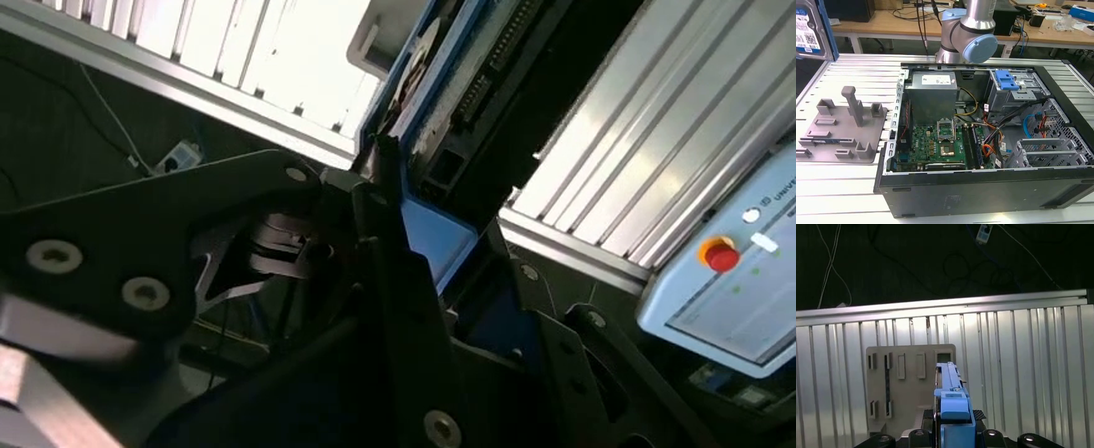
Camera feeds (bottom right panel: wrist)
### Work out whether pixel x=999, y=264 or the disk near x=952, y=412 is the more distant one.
pixel x=999, y=264

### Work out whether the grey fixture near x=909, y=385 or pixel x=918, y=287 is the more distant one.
pixel x=918, y=287

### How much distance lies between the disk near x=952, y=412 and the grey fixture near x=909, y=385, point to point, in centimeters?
37 cm

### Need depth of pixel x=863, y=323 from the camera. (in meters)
0.48 m

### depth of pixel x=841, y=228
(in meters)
1.31 m

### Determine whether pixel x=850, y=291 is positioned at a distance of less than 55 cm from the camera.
no

